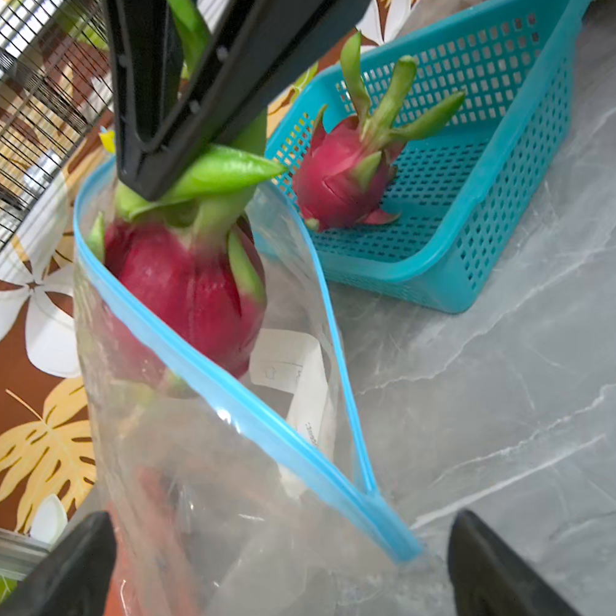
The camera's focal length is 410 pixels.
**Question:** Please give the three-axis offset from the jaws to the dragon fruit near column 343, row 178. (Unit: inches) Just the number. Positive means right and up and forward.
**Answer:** [2.6, 0.2, 14.2]

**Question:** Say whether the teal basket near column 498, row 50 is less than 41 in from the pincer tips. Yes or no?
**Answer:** yes

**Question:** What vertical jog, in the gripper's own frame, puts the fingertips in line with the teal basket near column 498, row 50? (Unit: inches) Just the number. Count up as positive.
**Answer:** 4.4

